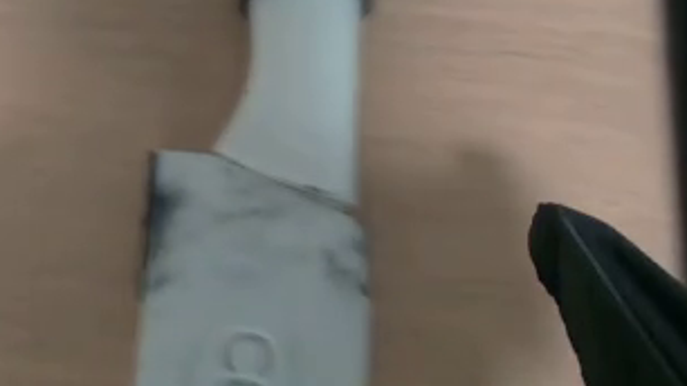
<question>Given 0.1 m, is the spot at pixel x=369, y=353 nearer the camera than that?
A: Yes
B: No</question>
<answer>B</answer>
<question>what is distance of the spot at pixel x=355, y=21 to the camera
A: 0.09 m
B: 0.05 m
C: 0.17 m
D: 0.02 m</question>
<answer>C</answer>
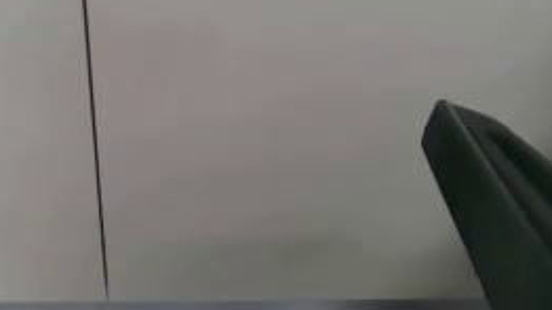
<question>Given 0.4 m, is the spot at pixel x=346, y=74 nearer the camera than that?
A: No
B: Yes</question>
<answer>A</answer>
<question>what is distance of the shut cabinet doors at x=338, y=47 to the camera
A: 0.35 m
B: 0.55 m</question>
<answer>B</answer>
